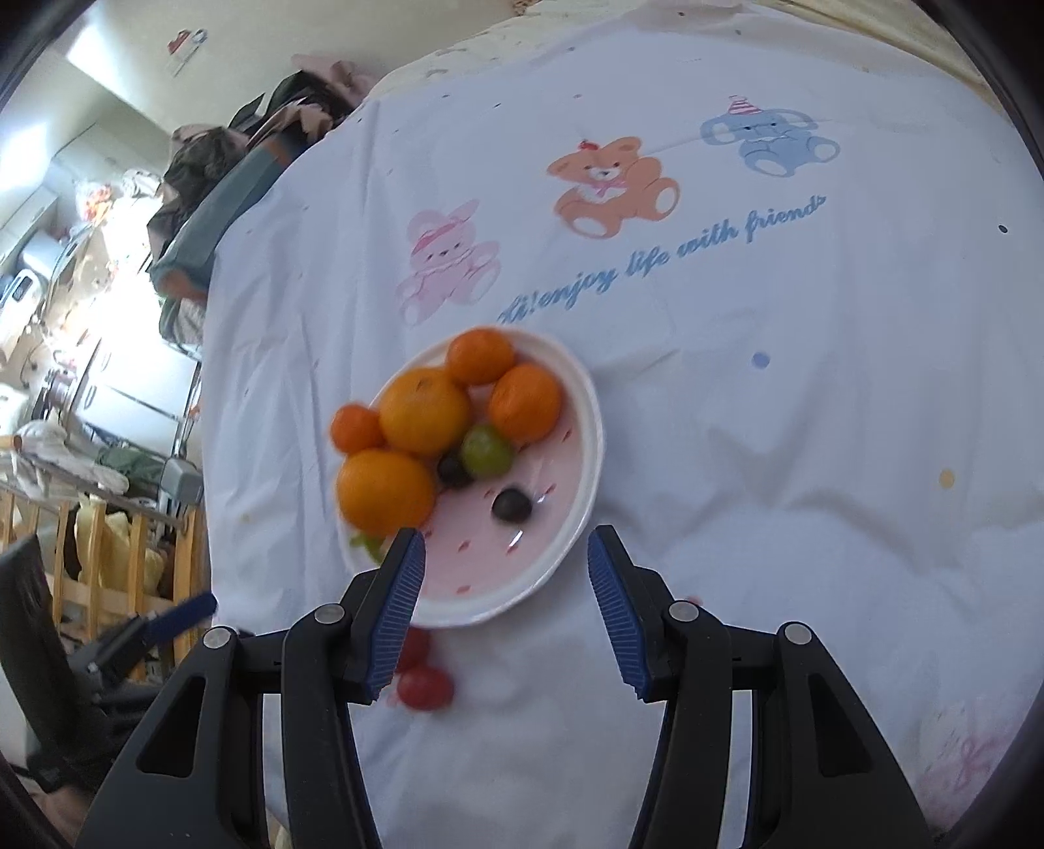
(1) If the camera pans right, does the white cloth located at (799, 379) leave the frame earlier or later than whatever is at the centre right now?
A) later
B) earlier
Solution: A)
(2) Someone sees this photo directly on a screen. Which half, left or right, should they look at to find the part of the white cloth located at (799, 379)?
A) right
B) left
Solution: A)
